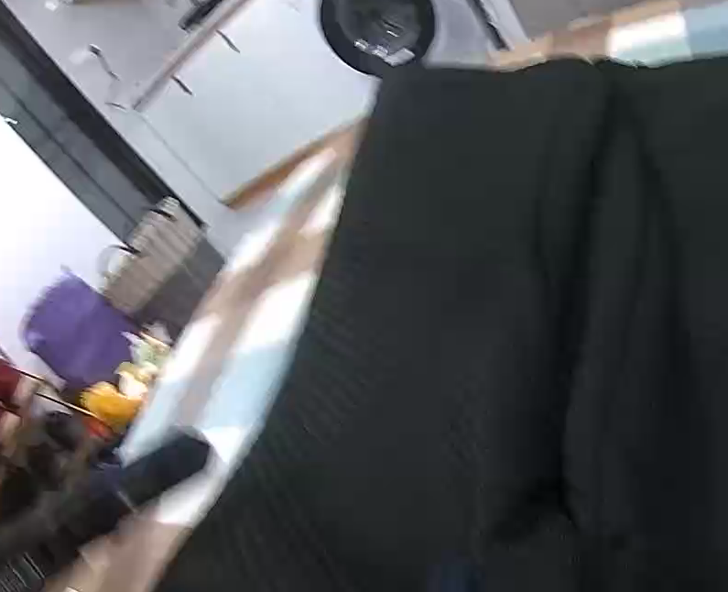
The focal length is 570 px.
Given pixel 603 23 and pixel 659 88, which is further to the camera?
pixel 603 23

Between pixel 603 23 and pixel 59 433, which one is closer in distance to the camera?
pixel 603 23

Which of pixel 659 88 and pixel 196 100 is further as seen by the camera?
pixel 196 100

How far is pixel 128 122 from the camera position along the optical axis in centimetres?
308.1

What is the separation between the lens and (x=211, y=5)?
2.559 meters

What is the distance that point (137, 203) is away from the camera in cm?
308.0

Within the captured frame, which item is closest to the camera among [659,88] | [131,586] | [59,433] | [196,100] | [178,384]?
[659,88]

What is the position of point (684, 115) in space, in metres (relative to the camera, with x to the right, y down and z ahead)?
(0.147, -0.098, 0.236)

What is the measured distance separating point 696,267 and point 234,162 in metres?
3.188

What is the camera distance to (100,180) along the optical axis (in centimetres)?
294.6

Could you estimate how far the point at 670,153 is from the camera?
0.718ft

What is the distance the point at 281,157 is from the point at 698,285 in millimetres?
2978

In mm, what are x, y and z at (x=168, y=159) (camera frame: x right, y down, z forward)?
(-1213, -862, 3231)

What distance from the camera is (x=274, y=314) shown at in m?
0.426

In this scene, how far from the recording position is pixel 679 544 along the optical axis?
11.1cm

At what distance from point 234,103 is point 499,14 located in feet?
4.933

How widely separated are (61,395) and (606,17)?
74.58 inches

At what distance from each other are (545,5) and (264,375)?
1.740m

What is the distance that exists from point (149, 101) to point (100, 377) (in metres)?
1.965

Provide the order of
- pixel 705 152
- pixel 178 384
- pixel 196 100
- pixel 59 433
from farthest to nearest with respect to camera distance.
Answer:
pixel 196 100 > pixel 59 433 > pixel 178 384 > pixel 705 152

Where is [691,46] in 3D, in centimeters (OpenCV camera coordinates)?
(22.8, -21.0, 35.2)

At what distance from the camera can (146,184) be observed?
3125 millimetres

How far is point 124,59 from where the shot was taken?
10.046 feet
